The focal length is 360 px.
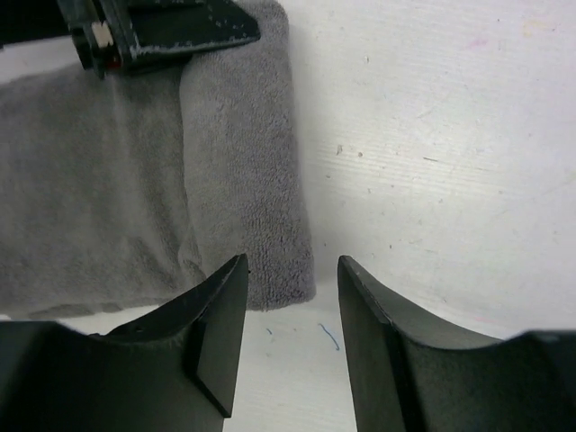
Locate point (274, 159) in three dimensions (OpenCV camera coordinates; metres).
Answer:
(-0.012, -0.035, 0.199)

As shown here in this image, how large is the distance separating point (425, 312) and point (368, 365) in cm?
2.0

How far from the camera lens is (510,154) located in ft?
0.78

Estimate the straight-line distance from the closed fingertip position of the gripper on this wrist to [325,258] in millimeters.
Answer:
109

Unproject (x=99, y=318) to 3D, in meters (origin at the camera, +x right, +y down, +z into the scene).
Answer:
(-0.155, 0.076, 0.278)

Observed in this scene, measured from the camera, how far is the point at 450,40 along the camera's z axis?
239 millimetres

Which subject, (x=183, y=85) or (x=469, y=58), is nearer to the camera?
(x=183, y=85)

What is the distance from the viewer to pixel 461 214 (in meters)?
0.24

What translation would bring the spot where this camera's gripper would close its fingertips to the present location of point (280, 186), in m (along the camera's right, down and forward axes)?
(-0.007, -0.037, 0.049)

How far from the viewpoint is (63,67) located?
26.4 cm

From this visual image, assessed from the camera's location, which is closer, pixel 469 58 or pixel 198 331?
pixel 198 331

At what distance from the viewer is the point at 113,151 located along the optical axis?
244 millimetres

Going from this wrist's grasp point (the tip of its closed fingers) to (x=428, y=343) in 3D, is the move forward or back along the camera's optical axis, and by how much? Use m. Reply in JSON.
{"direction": "back", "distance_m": 0.091}

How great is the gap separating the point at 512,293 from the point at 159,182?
253 millimetres

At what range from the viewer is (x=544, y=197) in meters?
0.24

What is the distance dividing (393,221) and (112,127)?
20.7 cm

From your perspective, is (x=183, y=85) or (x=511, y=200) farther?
(x=511, y=200)

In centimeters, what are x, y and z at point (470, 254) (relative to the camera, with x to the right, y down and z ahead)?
(12.1, 2.3, 24.4)

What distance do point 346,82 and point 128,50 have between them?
14.1 centimetres

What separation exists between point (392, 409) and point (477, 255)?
0.671 ft

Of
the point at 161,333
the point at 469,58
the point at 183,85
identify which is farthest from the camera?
the point at 469,58

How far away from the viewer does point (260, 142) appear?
199mm

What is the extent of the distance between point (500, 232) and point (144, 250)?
0.804ft

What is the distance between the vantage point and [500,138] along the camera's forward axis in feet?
0.78

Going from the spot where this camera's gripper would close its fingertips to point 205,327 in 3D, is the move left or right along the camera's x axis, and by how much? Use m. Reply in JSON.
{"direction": "left", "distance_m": 0.019}

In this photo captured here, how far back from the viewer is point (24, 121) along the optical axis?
0.25 metres

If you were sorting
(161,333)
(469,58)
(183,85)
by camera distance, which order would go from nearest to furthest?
(161,333) < (183,85) < (469,58)
